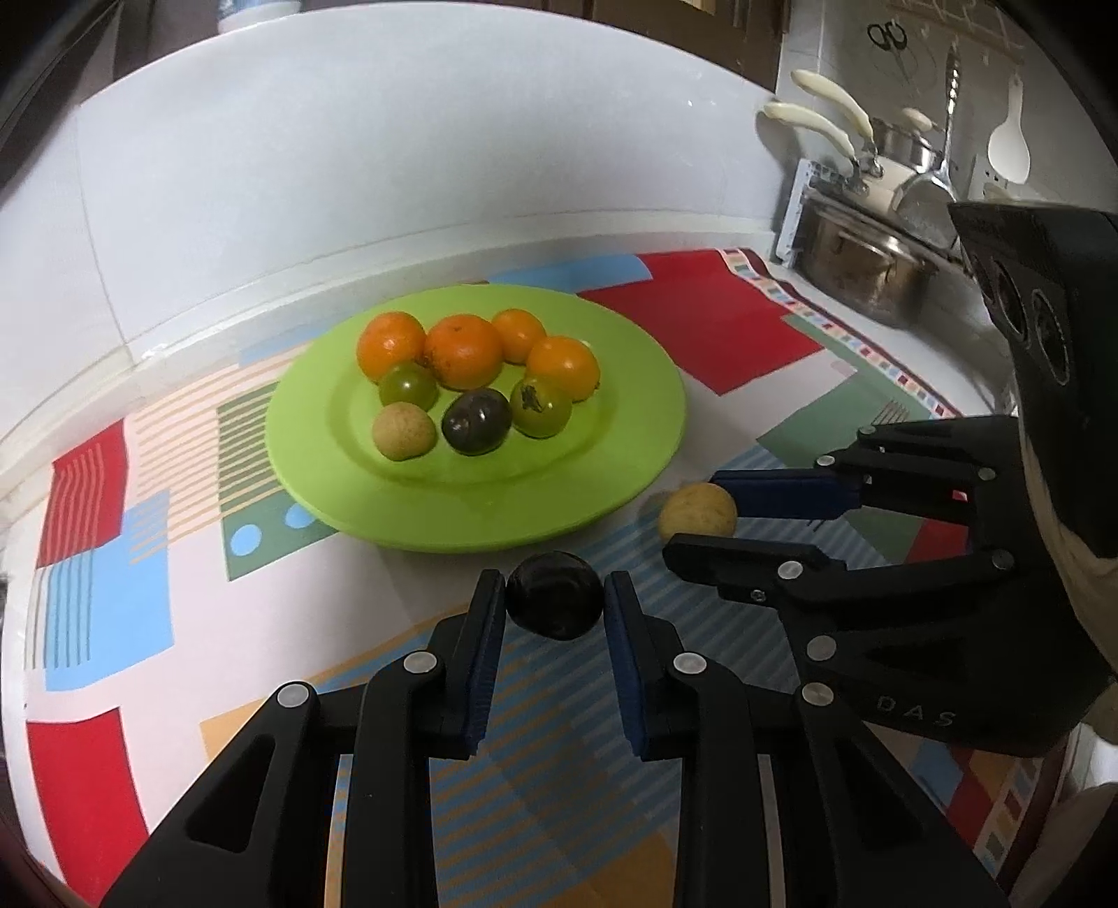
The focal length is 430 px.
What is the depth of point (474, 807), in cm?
9.8
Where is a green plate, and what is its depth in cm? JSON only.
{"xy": [533, 489], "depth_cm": 17.0}
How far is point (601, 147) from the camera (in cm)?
28.8
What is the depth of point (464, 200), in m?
0.266
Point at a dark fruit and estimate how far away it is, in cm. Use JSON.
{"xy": [553, 594], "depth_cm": 11.6}
